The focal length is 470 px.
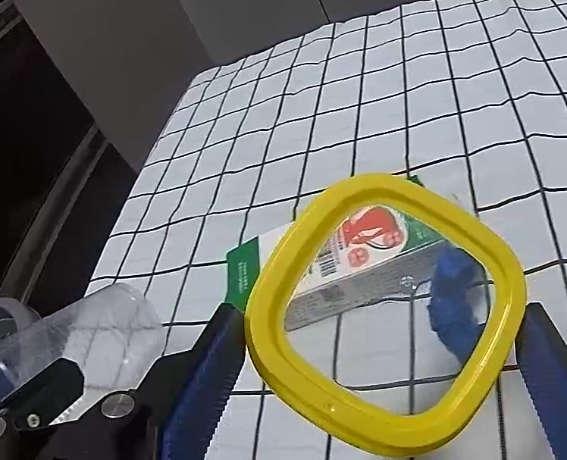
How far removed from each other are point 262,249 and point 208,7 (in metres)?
1.051

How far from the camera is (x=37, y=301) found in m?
0.639

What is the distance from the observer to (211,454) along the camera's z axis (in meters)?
0.223

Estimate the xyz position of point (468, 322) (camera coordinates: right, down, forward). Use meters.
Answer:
(0.075, 0.039, 0.179)

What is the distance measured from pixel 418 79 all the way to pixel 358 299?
205 millimetres

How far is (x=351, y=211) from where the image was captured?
121 millimetres

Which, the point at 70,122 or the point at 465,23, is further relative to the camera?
the point at 70,122

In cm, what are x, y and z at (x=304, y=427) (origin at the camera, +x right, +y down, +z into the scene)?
(0.7, 9.4, 20.9)

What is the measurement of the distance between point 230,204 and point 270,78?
0.176 m

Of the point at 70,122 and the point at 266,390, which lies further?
the point at 70,122

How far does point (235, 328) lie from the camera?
11.3cm

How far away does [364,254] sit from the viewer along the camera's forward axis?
0.226 metres

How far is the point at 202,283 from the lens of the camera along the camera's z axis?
308 millimetres

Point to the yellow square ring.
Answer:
[385,317]

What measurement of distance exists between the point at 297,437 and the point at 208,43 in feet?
3.872

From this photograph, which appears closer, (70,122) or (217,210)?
(217,210)

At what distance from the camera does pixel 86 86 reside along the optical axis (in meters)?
0.798

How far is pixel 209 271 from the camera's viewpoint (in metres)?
0.313
